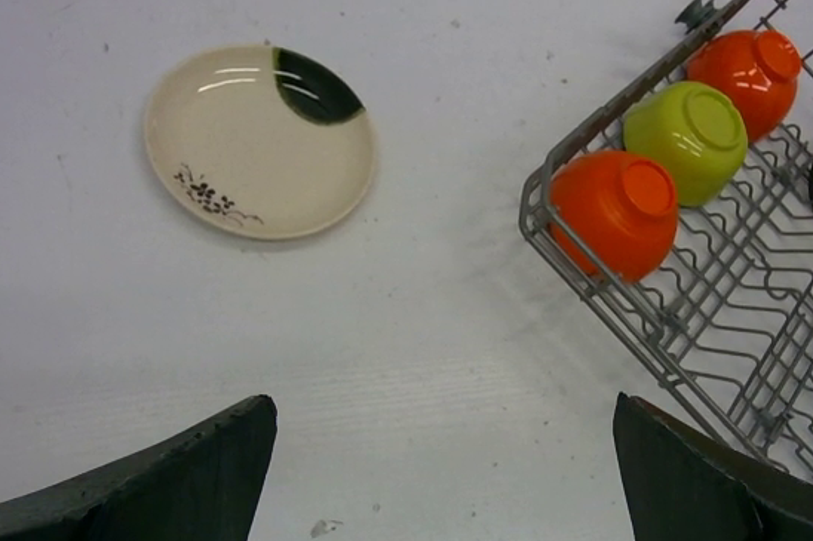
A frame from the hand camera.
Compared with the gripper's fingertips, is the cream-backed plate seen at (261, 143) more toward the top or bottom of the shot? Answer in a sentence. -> The cream-backed plate seen at (261, 143) is closer to the top edge than the gripper's fingertips.
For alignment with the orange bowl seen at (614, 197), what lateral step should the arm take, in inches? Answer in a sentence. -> To be in line with the orange bowl seen at (614, 197), the fingertips should slide 4.5 inches to the right.
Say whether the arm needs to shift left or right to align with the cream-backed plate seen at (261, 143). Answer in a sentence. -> The cream-backed plate seen at (261, 143) lies to the gripper's left.
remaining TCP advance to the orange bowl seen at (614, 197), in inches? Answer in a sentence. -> The axial distance from the jaws to the orange bowl seen at (614, 197) is 10.8 inches.
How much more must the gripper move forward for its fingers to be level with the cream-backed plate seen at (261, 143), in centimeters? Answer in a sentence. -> Along the gripper's pointing direction, the cream-backed plate seen at (261, 143) lies ahead of the fingertips by 29.2 centimeters.
